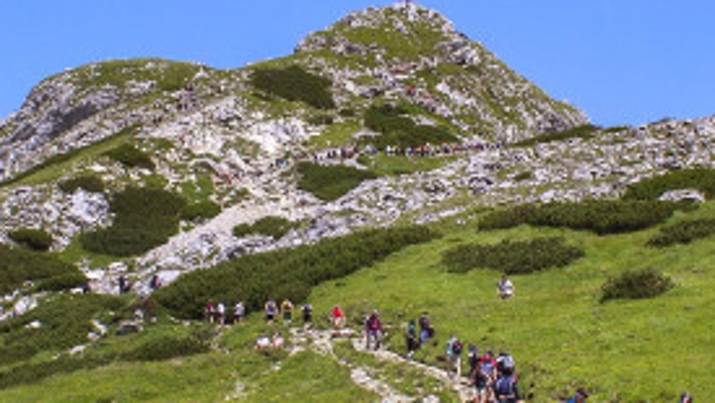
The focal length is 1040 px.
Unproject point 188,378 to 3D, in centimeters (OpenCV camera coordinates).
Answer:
(-707, 752, 4477)

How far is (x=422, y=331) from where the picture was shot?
45.3 meters

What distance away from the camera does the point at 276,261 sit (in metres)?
64.7

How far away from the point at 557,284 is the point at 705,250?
25.9 ft

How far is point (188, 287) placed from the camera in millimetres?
61803

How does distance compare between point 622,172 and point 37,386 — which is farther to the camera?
point 622,172

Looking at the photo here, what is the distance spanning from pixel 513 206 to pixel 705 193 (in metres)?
12.5

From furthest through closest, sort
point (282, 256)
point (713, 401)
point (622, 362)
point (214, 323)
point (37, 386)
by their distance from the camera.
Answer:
point (282, 256)
point (214, 323)
point (37, 386)
point (622, 362)
point (713, 401)

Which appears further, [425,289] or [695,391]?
[425,289]

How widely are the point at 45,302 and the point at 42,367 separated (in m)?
16.9

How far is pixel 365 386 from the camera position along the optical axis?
39.3m

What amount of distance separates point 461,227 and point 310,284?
12191 mm

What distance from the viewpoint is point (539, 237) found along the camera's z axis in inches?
2276

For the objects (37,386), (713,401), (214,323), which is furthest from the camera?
(214,323)

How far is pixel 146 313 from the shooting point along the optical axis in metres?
58.6

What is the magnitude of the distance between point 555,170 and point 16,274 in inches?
1572

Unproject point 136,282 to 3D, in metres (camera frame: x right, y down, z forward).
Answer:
(-14.37, 5.37, 70.20)

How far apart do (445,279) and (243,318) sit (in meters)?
10.8

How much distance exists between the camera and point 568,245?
55683 mm

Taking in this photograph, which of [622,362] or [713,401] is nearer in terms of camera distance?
[713,401]

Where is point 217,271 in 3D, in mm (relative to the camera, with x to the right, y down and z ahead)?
(-8502, 4366, 65061)

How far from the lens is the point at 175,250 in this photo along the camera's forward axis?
7800cm

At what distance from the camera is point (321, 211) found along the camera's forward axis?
79549 mm
